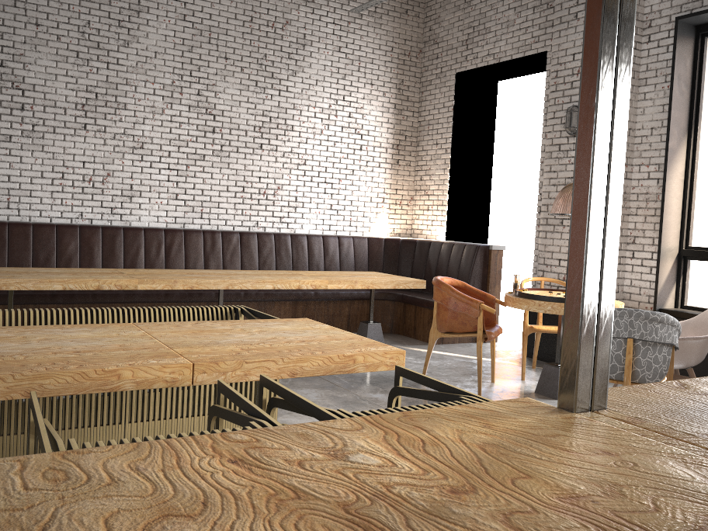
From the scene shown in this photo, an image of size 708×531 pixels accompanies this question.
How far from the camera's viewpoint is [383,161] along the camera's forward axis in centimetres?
943

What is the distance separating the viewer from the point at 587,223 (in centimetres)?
113

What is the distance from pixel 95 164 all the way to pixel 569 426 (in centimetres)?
731

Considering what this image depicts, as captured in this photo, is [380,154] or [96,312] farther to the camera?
[380,154]

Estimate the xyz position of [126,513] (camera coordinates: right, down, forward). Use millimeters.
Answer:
(-224, 244, 681)

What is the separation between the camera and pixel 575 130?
6.76 meters

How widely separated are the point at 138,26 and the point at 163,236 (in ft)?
7.78

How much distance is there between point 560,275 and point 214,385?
420 cm

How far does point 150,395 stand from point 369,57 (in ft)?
21.6

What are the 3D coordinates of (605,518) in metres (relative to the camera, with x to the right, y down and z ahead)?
(0.27, 0.27, 0.73)

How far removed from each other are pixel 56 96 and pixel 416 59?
4776 mm

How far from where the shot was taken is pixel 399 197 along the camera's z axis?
9620 mm

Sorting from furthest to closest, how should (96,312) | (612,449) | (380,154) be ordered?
(380,154)
(96,312)
(612,449)

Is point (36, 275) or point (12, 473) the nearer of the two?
point (12, 473)

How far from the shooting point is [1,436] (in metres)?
3.41

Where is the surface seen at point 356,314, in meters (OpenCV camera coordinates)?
(0.03, 0.58, 8.26)

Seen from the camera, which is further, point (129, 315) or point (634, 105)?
point (634, 105)

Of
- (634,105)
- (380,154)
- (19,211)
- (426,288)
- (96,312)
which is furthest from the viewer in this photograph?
(380,154)

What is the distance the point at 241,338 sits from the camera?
10.6ft

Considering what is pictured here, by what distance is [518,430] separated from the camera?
1037 mm

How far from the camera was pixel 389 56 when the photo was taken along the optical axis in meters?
9.35

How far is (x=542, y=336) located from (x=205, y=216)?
13.4 ft

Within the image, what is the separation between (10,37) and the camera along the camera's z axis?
22.9ft
